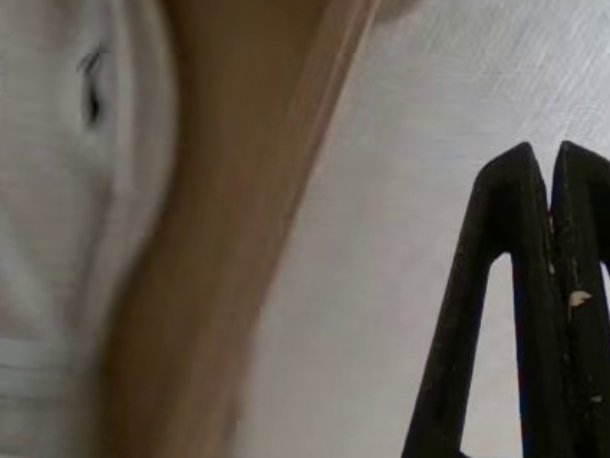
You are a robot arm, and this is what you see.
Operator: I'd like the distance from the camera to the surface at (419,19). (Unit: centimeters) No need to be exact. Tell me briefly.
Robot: About 25 cm.
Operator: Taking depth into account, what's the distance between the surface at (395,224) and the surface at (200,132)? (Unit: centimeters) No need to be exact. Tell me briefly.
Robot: About 6 cm, straight-line.
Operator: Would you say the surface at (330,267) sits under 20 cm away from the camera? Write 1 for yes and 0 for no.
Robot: 0
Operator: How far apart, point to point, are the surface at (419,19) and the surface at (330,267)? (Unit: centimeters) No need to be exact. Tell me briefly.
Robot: 8 cm
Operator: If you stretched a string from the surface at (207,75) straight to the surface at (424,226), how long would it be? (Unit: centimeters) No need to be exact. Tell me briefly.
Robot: 8 cm
